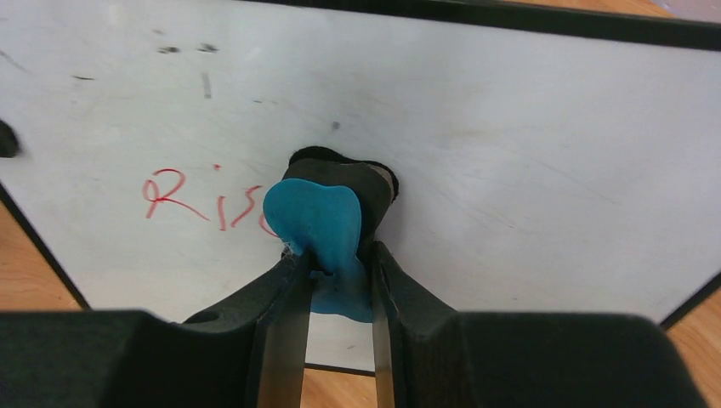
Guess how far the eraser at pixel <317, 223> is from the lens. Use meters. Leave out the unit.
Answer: 0.114
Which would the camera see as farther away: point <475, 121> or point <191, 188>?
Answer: point <191, 188>
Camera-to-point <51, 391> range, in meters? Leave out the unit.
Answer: 0.029
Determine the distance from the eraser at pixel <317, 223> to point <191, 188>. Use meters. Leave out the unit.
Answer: 0.056
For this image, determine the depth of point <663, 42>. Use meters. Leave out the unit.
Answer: 0.090
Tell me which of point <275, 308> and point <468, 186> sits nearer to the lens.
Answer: point <275, 308>
